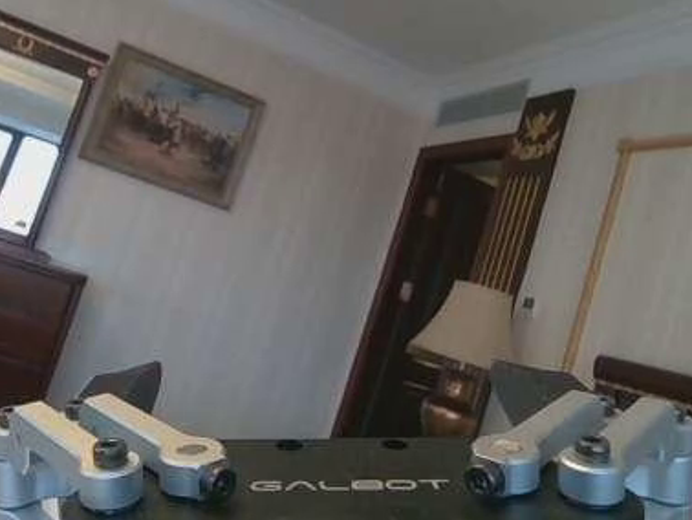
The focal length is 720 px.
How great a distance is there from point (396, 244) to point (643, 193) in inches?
63.03

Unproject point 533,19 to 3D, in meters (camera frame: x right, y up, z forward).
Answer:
(0.803, 1.035, 3.101)

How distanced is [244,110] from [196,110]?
253 mm

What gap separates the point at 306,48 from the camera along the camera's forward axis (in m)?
3.803

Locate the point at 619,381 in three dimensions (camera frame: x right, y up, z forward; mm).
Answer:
(856, -380, 2368)

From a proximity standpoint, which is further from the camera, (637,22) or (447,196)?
(447,196)

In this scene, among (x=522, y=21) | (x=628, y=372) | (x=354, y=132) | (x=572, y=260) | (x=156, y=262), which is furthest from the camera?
(x=354, y=132)

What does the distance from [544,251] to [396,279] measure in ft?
3.771

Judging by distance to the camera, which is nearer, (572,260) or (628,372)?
(628,372)

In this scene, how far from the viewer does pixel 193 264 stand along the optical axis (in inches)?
142.62

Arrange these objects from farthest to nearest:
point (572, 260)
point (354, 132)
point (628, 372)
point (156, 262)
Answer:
point (354, 132) → point (156, 262) → point (572, 260) → point (628, 372)

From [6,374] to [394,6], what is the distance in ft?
7.703

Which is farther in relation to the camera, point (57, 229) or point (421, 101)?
point (421, 101)

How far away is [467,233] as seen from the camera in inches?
155.51

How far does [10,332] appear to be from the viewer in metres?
2.842

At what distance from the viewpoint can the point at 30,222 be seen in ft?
10.633

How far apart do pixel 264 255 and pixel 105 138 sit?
3.306 feet

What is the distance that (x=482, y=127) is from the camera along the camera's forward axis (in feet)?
11.931

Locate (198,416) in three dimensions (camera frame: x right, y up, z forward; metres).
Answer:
(-0.752, -0.794, 3.678)

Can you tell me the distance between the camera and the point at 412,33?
3.574 meters

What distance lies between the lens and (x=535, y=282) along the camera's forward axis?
9.664 ft

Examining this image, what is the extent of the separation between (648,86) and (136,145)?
227.4 centimetres

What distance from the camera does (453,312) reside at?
9.028 feet
